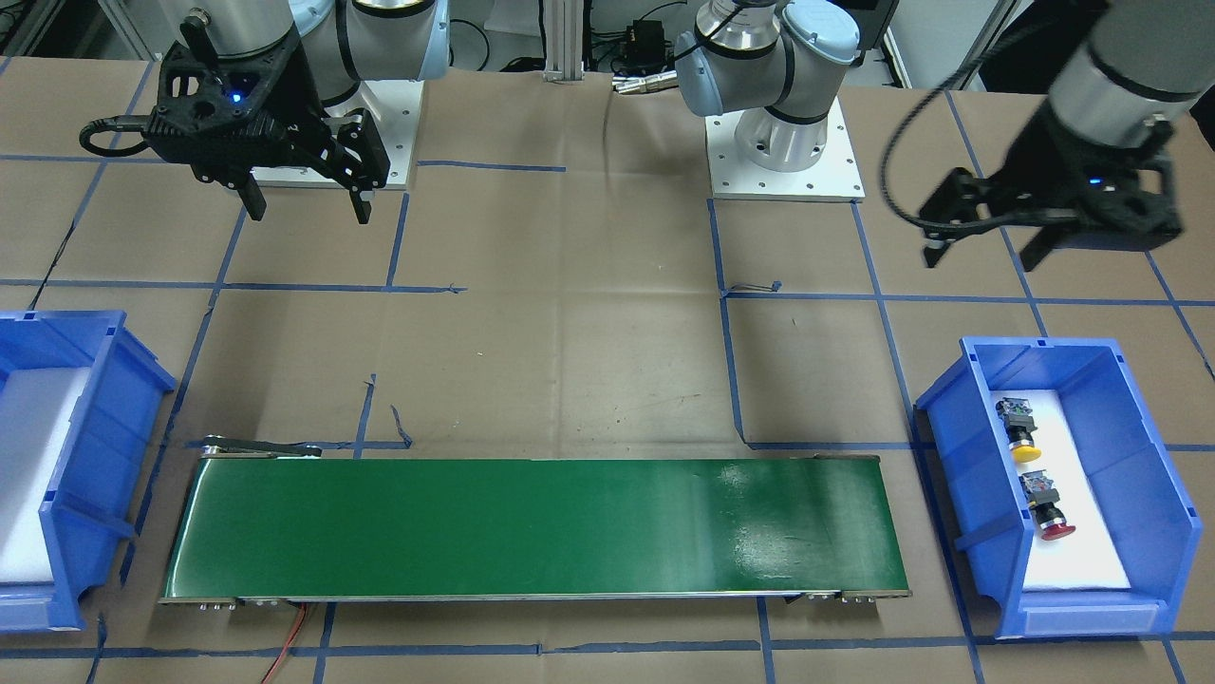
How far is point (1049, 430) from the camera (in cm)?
86.5
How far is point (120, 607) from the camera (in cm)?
74.0
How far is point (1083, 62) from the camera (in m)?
0.437
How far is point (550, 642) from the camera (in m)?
0.739
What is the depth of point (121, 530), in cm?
75.4
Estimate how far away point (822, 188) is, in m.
1.089
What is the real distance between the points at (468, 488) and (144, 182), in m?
0.763
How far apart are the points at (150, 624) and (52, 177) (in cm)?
75.0
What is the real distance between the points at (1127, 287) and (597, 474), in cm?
89.7
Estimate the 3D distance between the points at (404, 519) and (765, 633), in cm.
42.7
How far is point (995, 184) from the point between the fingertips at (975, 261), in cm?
10.5
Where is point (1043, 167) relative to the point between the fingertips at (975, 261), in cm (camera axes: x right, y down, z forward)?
-2.2, -5.2, -12.9
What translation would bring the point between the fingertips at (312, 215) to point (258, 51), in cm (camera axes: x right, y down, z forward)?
3.3, -7.7, -15.3
